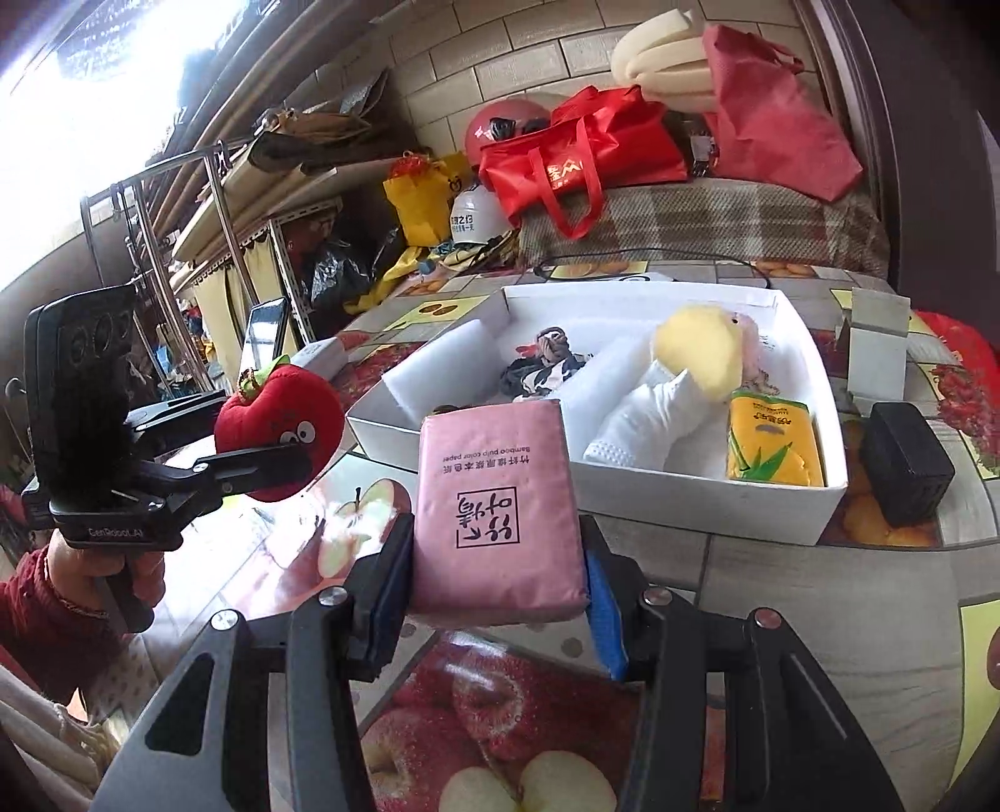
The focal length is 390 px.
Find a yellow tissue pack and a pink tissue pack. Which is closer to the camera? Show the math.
Yellow tissue pack: pixel (772, 438), depth ≈ 15.7 cm
Pink tissue pack: pixel (498, 553), depth ≈ 9.8 cm
Comparison: 9.8 < 15.7
Closer: pink tissue pack
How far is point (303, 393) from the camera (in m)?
0.15
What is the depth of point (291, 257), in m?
1.03
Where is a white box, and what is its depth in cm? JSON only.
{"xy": [692, 497], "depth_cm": 15.1}
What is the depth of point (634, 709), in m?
0.11
